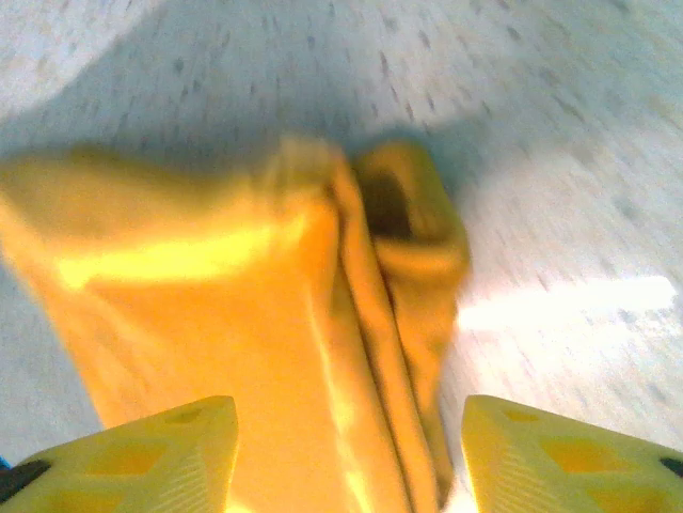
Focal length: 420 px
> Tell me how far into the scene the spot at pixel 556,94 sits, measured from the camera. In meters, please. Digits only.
0.103
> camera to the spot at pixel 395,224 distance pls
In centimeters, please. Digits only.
12.4
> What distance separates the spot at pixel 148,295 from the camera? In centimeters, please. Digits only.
17.0
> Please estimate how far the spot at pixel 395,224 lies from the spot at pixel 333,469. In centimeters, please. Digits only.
10.3
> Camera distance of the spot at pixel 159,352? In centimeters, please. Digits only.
18.6
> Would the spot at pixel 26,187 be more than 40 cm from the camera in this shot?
No.
